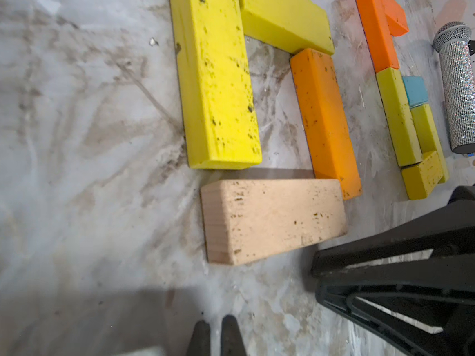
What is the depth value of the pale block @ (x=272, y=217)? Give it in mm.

I'd say 113 mm.

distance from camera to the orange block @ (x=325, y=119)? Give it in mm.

Depth: 162 mm.

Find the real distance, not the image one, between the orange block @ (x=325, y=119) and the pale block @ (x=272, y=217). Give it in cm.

Just about 8.1 cm.

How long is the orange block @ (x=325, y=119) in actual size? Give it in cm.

7.5 cm.

